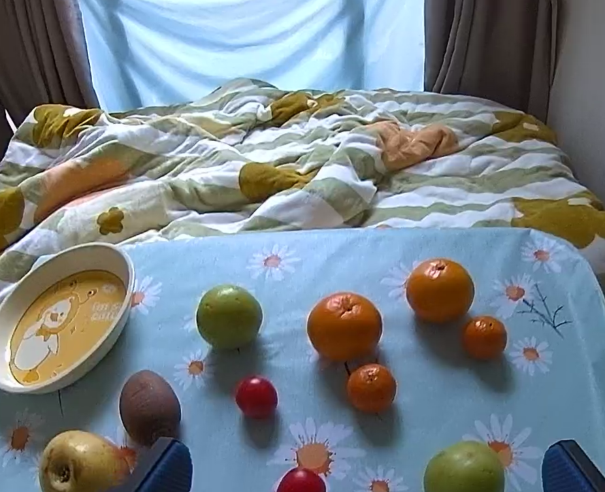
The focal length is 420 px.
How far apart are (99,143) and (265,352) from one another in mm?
881

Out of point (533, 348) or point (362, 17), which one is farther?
point (362, 17)

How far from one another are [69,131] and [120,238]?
1.550 feet

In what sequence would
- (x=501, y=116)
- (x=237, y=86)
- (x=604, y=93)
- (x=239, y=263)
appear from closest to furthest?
1. (x=239, y=263)
2. (x=604, y=93)
3. (x=501, y=116)
4. (x=237, y=86)

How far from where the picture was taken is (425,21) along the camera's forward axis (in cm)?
128.0

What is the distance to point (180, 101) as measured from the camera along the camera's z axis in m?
1.618

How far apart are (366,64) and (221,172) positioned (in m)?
0.919

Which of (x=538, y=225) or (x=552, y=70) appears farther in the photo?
(x=552, y=70)

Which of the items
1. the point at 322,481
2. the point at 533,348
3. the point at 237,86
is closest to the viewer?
the point at 322,481

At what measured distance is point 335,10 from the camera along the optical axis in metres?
1.388

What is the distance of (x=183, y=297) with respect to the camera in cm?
41.4

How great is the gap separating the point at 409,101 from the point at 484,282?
3.278 ft

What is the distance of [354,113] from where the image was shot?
1.150 meters

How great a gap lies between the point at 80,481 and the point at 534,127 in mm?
1251

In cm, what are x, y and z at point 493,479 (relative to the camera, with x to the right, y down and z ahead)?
(10.9, 13.4, 19.7)

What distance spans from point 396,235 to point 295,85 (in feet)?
4.236

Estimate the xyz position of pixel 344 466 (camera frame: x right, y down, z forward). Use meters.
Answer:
(0.026, 0.152, 0.260)

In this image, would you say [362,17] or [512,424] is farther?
[362,17]

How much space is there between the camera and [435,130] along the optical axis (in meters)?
0.969

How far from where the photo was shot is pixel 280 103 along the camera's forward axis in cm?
123.3

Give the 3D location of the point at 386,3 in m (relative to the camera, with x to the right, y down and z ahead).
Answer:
(0.270, -0.925, 1.355)

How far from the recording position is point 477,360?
313mm

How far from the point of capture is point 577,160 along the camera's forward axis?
1.063 metres
